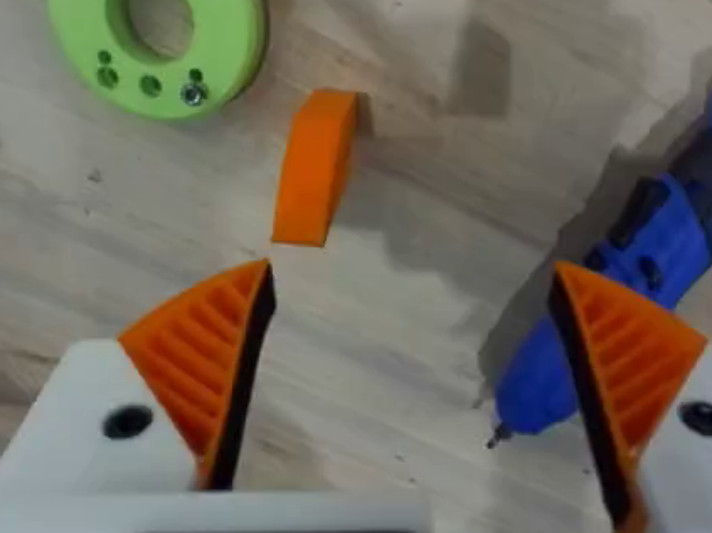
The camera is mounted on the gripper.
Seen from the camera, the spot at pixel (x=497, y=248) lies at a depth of 32 centimeters.
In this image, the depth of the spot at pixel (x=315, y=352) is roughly 36 centimeters.
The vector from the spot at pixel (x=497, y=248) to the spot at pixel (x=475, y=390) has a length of 9 centimeters.
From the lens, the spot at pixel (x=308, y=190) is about 23 centimeters away.
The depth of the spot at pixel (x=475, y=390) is 36 centimeters.
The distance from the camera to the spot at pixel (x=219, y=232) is 33 centimeters.
